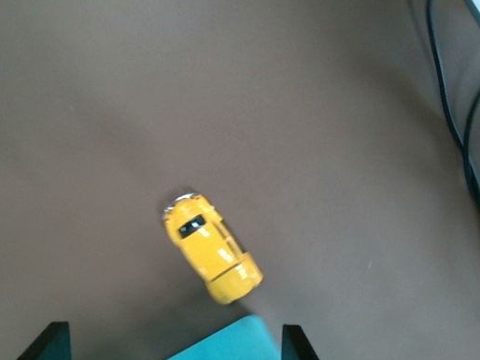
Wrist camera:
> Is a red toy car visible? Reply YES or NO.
NO
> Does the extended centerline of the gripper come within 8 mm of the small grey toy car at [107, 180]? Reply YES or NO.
small grey toy car not found
